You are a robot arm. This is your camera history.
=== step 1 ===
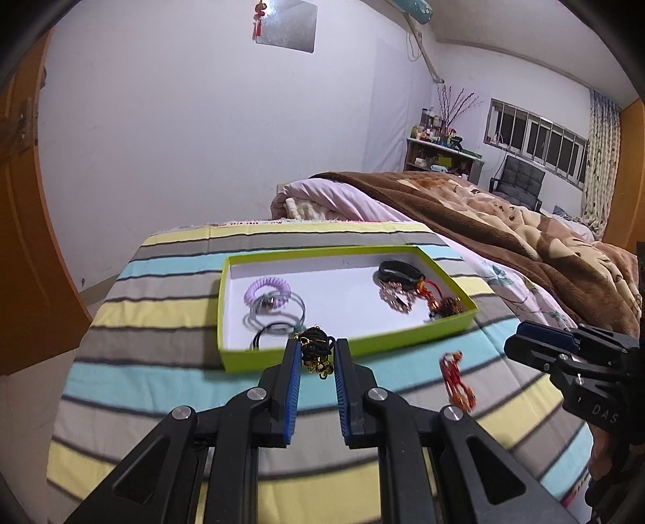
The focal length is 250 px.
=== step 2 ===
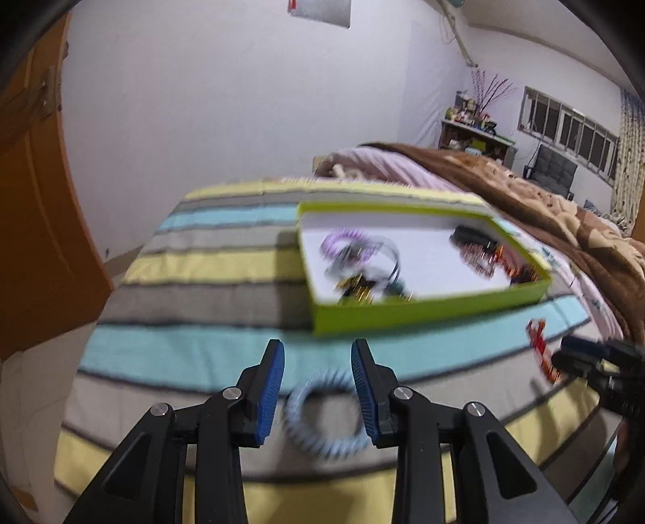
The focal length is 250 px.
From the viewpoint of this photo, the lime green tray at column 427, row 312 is 0.172 m away.
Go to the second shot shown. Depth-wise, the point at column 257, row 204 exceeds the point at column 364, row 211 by 0.049 m.
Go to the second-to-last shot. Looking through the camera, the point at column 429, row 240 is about 0.454 m away.
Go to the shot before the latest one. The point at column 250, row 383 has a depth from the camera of 0.197 m.
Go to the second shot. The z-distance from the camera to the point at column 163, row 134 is 0.786 m.
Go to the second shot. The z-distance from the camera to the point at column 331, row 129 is 1.291 m.
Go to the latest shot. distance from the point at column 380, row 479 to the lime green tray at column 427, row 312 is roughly 0.121 m
